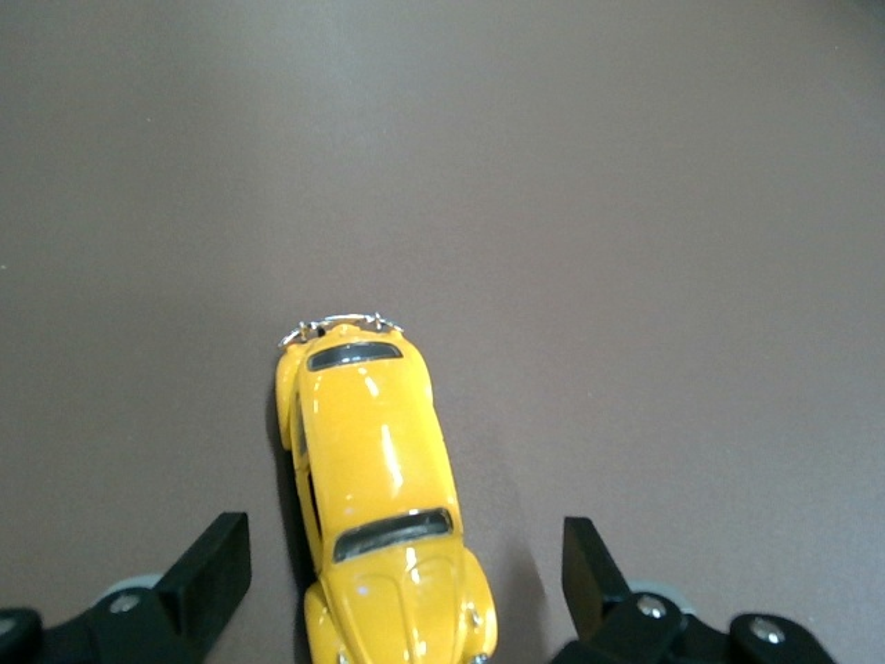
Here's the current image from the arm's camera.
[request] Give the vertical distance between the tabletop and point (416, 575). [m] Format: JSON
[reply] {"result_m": 0.028}
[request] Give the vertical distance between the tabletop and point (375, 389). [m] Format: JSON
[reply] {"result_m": 0.029}
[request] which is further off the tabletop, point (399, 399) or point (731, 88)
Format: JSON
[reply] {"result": "point (399, 399)"}
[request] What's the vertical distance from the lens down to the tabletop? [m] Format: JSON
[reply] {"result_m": 0.169}
